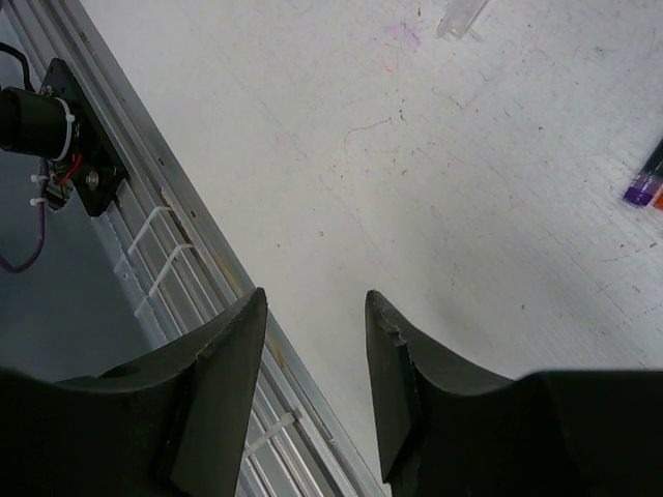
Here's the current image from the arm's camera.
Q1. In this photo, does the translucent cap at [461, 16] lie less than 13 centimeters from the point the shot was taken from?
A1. no

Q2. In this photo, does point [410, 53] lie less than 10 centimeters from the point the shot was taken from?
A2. no

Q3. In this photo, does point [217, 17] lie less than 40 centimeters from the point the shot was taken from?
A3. yes

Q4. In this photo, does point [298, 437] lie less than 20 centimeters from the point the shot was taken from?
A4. no

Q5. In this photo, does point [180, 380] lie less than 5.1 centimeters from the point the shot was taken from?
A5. no

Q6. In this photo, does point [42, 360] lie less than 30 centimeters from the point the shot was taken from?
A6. no

